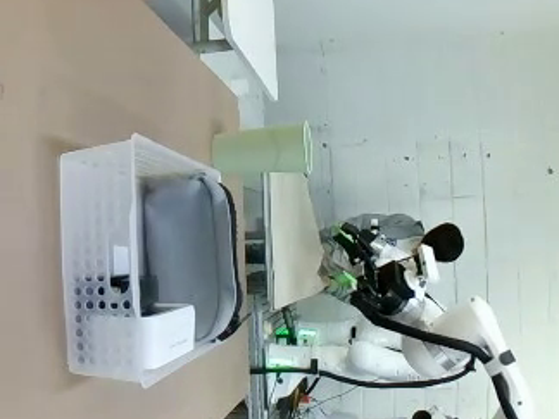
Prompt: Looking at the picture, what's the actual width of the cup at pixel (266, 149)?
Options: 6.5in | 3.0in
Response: 3.0in

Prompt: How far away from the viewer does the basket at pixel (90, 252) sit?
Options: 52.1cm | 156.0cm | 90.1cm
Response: 52.1cm

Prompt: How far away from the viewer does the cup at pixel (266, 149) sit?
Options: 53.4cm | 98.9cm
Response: 98.9cm

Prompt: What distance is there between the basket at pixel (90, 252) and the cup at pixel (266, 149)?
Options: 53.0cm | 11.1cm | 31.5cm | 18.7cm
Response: 53.0cm

